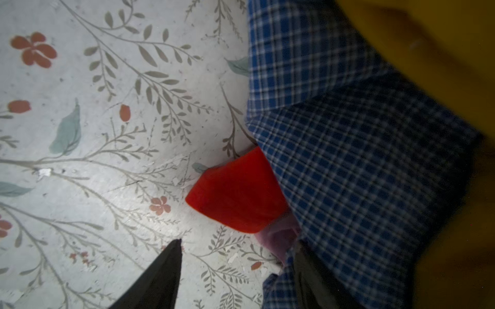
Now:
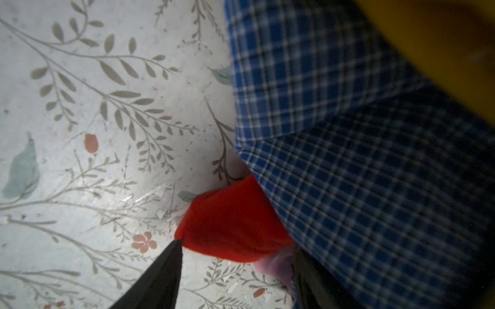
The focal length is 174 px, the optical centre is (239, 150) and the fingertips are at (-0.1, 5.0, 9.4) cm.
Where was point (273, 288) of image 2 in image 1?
[268, 263]
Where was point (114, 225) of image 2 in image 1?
[136, 187]
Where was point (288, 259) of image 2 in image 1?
[285, 233]
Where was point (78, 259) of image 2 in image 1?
[103, 214]
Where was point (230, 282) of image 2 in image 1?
[231, 252]
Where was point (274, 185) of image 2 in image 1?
[275, 150]
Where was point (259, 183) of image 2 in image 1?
[262, 150]
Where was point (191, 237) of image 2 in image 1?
[199, 205]
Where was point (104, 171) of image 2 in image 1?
[133, 138]
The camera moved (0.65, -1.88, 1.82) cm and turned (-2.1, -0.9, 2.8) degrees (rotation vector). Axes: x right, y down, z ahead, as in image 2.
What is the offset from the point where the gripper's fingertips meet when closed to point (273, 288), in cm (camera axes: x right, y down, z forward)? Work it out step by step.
Same point in image 1: (268, 263)
Lens distortion: small
Corrected for the turn = (268, 263) rotated by (2.1, 0.9, -2.8) degrees = (275, 253)
Parallax in y = 253 − 288 = -35 px
Pixels from centre = 253 − 150 = 103 px
Depth = (focal length × move down − pixels from centre × move ahead) / parallax = (174 × (-1.88) − 103 × 1.82) / (-35) = (-327.12 − 187.46) / (-35) = -514.58 / (-35) = 14.7 cm
Right of the camera ≈ 2.9 cm
Down from the camera ≈ 11.0 cm
From the fingertips = (right, down, depth) − fingertips = (2.9, 11.0, 14.7) − (-0.1, 5.0, 9.4) = (3.0, 6.0, 5.3) cm
Between the fingers? no
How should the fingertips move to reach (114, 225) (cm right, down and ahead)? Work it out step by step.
Same point in image 1: (136, 187)
Lens distortion: small
Corrected for the turn = (136, 187) rotated by (2.1, 0.9, -2.8) degrees = (142, 185)
Parallax in y = 185 − 225 = -40 px
Pixels from centre = 185 − 150 = 35 px
Depth = (focal length × move down − pixels from centre × move ahead) / parallax = (174 × (-1.88) − 35 × 1.82) / (-40) = (-327.12 − 63.7) / (-40) = -390.82 / (-40) = 9.8 cm
Right of the camera ≈ -7.0 cm
Down from the camera ≈ 4.0 cm
From the fingertips = (right, down, depth) − fingertips = (-7.0, 4.0, 9.8) − (-0.1, 5.0, 9.4) = (-6.9, -1.0, 0.4) cm
Between the fingers? no
